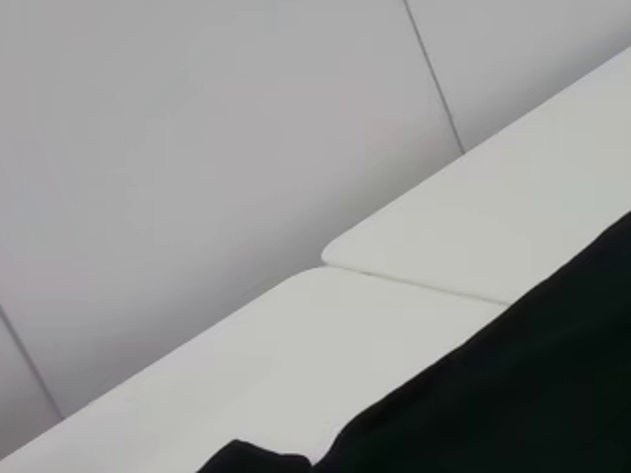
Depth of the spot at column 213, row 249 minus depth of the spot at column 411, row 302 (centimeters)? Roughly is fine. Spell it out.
fifteen centimetres
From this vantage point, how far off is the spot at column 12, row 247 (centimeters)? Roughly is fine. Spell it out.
eighty-two centimetres
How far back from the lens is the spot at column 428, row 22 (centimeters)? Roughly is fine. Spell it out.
ninety-five centimetres
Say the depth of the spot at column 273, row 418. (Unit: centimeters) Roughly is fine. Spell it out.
sixty-seven centimetres
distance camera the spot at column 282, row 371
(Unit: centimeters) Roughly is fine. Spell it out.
seventy-two centimetres
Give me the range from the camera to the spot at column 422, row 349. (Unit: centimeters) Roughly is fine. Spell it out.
sixty-seven centimetres
